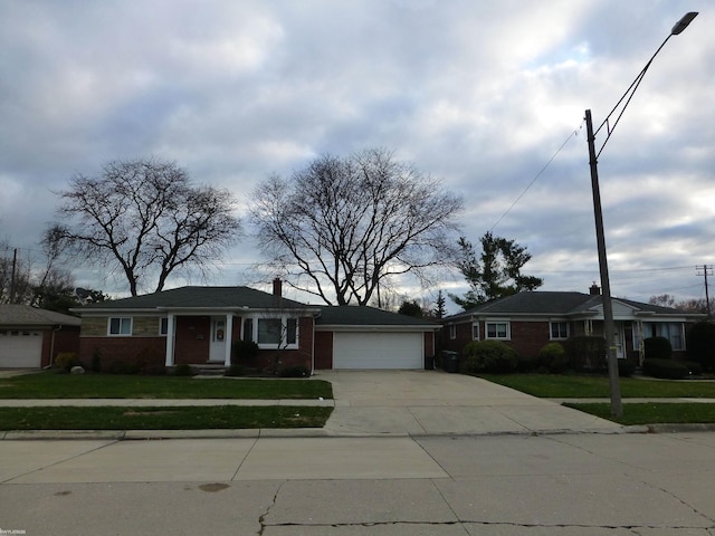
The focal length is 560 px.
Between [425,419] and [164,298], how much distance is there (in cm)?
1996

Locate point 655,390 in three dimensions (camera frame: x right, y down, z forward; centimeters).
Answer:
(1062, 436, 1988)

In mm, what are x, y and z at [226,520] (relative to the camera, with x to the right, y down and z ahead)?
(-1323, 2550, 5613)

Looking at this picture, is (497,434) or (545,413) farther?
(545,413)

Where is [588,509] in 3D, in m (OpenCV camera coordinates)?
(2.50, 2.62, 6.04)

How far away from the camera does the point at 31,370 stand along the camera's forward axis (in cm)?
2966

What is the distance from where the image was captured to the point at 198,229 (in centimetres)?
4328

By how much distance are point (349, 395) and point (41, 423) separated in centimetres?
866

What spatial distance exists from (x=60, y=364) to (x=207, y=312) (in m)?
7.94

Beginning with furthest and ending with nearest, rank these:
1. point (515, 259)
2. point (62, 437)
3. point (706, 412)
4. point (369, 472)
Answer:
1. point (515, 259)
2. point (706, 412)
3. point (62, 437)
4. point (369, 472)

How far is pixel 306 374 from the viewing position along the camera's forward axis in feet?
84.3

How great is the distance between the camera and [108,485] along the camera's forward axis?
712 centimetres

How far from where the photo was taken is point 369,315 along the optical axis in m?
32.5

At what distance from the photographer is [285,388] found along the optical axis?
1920cm

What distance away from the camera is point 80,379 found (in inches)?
888

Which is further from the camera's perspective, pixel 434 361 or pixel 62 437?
pixel 434 361

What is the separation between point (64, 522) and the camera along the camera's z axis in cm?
554

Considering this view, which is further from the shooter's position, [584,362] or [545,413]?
[584,362]

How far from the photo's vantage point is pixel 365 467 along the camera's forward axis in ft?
27.4

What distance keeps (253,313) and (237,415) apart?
14.9 metres

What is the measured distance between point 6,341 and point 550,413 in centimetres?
2971

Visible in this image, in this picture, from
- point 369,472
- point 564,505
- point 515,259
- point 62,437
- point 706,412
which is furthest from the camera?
point 515,259

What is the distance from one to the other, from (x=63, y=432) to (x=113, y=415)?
1.66 meters
